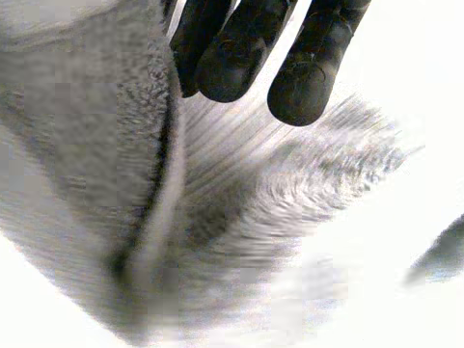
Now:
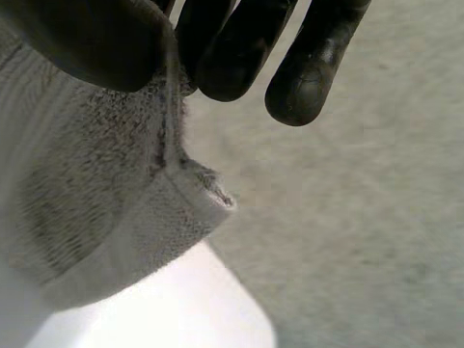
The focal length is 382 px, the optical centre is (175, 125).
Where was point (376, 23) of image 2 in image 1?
out of view
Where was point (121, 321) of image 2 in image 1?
out of view
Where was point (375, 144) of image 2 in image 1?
out of view
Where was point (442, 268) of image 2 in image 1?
out of view
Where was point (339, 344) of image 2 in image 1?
out of view
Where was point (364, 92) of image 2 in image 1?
out of view
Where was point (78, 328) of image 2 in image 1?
out of view
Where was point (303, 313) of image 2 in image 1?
out of view
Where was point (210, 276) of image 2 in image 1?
out of view
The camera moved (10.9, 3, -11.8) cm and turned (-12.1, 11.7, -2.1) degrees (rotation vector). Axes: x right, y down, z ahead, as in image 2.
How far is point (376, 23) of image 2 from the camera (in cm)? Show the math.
Match in image 1: out of view, so can't triangulate
Estimated depth ≈ 61.8 cm
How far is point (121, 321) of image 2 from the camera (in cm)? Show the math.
Match in image 1: out of view, so can't triangulate
Estimated depth ≈ 43.3 cm
